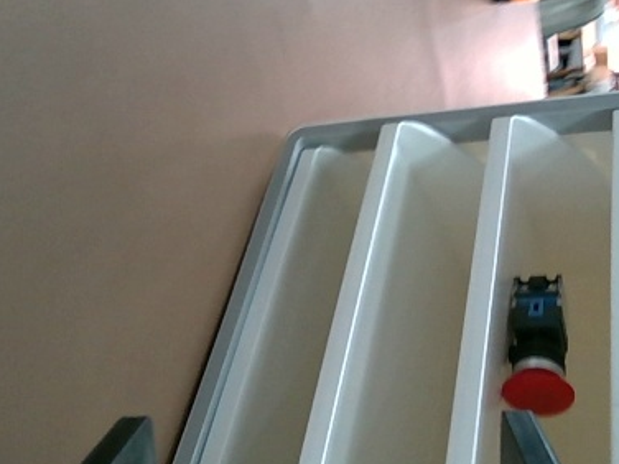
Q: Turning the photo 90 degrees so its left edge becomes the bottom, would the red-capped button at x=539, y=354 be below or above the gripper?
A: above
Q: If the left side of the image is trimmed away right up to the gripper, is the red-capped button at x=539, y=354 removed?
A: no
